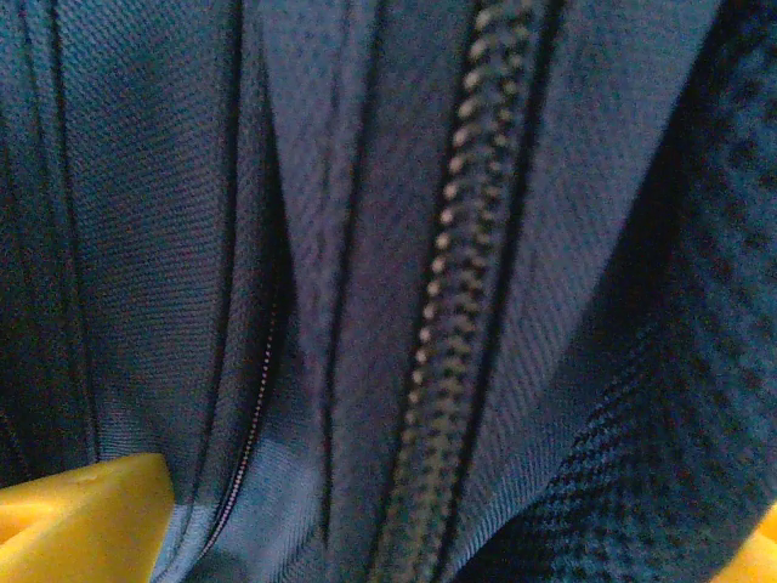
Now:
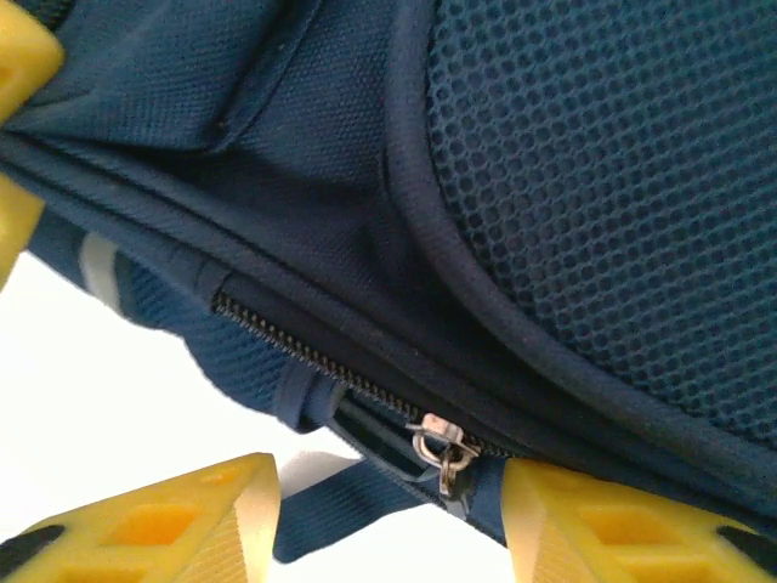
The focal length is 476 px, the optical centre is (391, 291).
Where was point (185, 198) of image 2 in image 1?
moved
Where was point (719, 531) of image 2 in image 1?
on the gripper
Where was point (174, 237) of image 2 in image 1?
moved
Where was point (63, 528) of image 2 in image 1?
on the gripper
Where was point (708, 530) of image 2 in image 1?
on the gripper
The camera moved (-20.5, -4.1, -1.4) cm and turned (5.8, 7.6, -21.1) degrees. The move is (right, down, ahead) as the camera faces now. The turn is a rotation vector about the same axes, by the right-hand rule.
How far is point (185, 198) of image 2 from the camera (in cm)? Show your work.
In image 1: it moved, so can't triangulate
Depth by eye ≈ 6.6 cm
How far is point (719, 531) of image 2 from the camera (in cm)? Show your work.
In image 1: it moves with the camera, so can't triangulate
Depth by eye ≈ 6.3 cm
